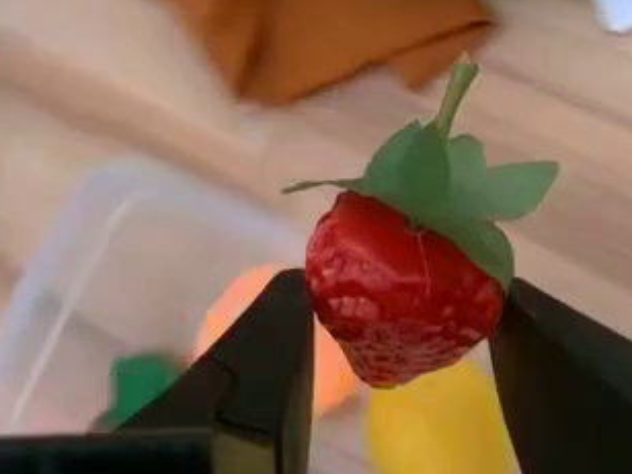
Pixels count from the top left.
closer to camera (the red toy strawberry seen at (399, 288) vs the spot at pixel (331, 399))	The red toy strawberry seen at (399, 288).
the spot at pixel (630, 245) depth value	21.5 centimeters.
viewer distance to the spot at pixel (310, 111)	26.5 centimeters.
